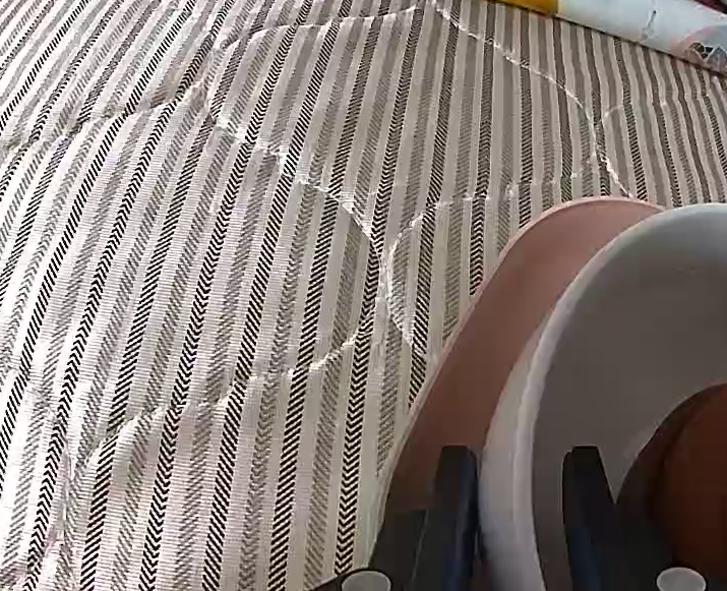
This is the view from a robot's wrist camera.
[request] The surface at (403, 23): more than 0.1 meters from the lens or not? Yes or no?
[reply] yes
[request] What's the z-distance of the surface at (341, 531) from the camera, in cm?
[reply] Close to 14.7 centimeters.
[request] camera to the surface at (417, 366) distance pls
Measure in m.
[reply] That's 0.171 meters.
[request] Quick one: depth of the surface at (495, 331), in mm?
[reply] Approximately 128 millimeters.
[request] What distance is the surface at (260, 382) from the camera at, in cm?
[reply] Maybe 16.3 centimeters.
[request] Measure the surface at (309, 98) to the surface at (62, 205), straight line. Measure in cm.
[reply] approx 9.2 centimeters
